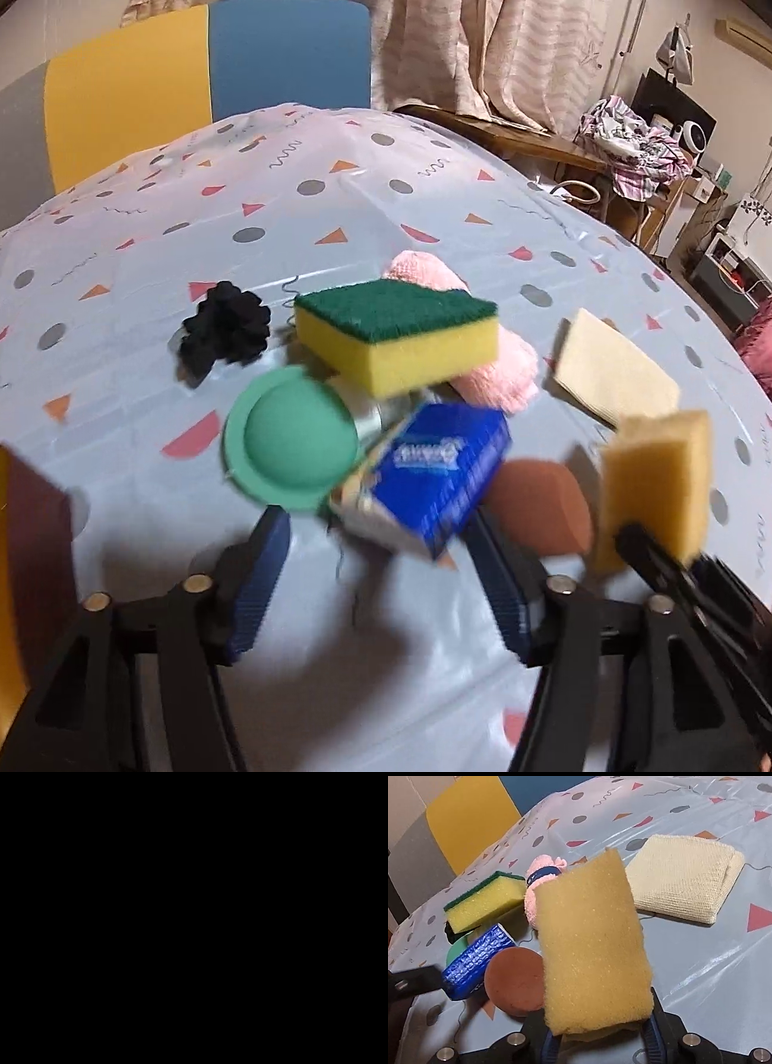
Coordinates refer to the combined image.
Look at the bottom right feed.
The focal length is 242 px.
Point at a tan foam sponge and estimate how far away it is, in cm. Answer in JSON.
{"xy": [593, 946], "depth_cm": 8.5}
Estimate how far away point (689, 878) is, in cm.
16.1
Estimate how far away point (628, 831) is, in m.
0.319
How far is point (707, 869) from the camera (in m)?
0.153
